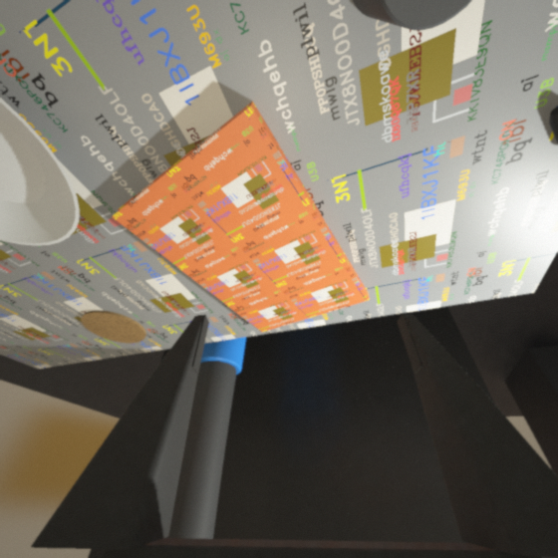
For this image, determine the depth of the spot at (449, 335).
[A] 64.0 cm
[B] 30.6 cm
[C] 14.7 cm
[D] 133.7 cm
[A] 64.0 cm
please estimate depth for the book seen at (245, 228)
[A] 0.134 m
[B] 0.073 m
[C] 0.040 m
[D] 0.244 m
[D] 0.244 m
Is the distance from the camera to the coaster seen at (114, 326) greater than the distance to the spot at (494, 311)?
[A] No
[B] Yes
[A] No
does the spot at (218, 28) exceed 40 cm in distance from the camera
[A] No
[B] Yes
[A] No
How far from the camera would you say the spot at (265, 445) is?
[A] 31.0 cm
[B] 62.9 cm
[B] 62.9 cm
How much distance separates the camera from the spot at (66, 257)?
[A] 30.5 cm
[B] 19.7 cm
[A] 30.5 cm
